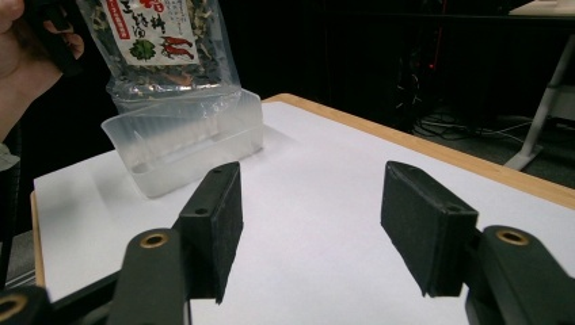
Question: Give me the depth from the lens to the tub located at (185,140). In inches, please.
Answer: 21.3 inches

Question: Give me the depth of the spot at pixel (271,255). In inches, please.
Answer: 12.9 inches

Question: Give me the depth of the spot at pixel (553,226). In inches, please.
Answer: 12.7 inches

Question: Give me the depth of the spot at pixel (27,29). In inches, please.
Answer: 14.3 inches

